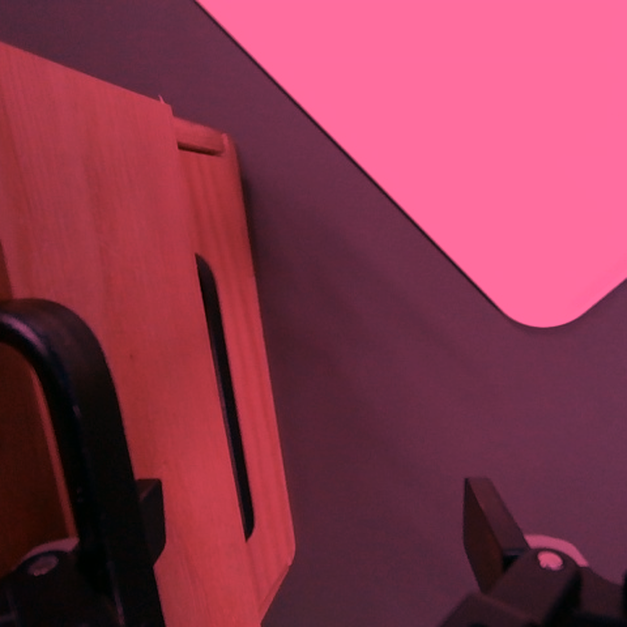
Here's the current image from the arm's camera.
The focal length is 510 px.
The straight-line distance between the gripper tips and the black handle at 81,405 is 8 cm.
